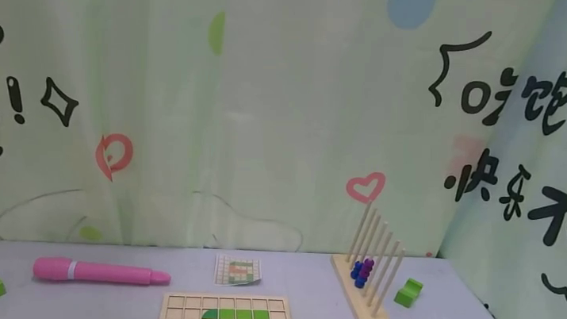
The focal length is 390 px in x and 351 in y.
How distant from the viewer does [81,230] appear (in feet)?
2.346

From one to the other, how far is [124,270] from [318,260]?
1.295 feet

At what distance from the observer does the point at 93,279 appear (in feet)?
2.087

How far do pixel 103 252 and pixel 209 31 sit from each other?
1.618 ft

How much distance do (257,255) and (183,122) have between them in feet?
1.115

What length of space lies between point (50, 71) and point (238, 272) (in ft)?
1.644

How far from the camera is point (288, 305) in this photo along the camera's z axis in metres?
0.669

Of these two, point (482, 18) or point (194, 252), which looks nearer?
point (482, 18)

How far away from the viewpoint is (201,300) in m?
0.643

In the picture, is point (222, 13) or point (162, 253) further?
point (162, 253)

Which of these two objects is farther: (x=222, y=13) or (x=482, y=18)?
(x=482, y=18)

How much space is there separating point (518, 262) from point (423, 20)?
0.497 metres

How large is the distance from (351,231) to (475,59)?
1.363 feet

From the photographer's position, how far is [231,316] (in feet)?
2.046

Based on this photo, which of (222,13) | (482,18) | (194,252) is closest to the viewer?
(222,13)

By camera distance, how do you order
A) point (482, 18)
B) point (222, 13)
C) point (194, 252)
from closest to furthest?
1. point (222, 13)
2. point (482, 18)
3. point (194, 252)

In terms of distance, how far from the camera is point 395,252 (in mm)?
623

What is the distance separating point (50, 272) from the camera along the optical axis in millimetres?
615

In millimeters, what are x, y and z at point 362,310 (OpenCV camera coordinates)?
(143, 305, 683)

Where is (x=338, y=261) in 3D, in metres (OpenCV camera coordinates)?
(0.117, 0.244, 0.814)

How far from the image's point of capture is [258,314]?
63.6cm

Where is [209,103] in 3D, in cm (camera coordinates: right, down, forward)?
(-13.4, -10.8, 70.1)

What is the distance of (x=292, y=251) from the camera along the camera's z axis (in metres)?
0.831
